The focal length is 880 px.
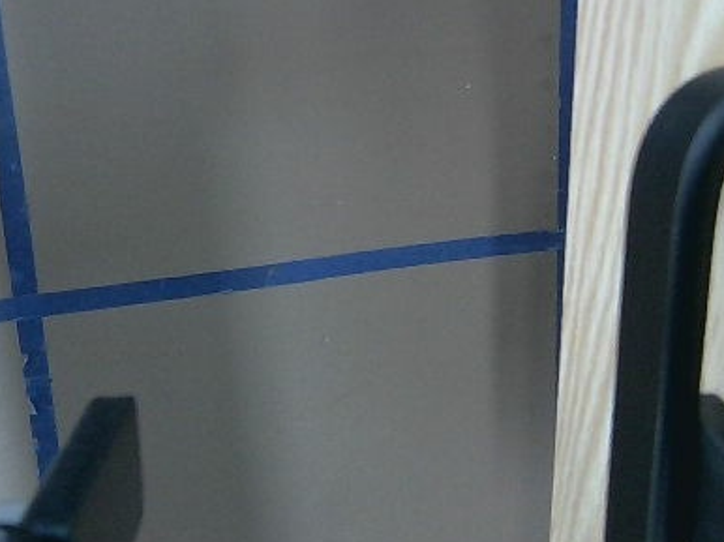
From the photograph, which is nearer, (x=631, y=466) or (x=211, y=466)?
(x=631, y=466)

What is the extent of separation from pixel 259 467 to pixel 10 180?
6.56 inches

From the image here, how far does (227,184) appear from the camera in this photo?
1.177 feet

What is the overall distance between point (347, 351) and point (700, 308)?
277 mm

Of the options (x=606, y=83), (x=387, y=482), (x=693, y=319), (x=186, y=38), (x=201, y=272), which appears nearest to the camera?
(x=693, y=319)

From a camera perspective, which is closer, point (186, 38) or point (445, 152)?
point (186, 38)

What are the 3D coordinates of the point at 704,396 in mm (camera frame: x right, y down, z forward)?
(54, 20, 143)

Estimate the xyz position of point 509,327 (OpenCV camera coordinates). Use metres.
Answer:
(0.069, 0.026, 0.416)

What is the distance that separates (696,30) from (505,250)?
0.229 metres

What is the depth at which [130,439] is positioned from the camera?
5.44 inches

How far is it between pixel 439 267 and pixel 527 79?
92 millimetres

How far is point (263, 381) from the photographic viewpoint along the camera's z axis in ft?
1.278

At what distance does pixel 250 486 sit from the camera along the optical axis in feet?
1.324

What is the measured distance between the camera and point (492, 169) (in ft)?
1.279

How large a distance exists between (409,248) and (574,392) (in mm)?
163

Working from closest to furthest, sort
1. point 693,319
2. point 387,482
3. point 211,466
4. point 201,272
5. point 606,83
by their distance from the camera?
point 693,319 → point 606,83 → point 201,272 → point 211,466 → point 387,482

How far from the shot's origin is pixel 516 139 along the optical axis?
389mm

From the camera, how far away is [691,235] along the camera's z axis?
0.124 metres

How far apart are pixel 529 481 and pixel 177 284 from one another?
20.4 centimetres

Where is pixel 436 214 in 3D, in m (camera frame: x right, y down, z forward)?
(0.033, -0.025, 0.389)

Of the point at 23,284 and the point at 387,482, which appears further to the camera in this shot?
the point at 387,482

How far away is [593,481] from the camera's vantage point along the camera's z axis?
0.764ft

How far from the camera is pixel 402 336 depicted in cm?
40.2
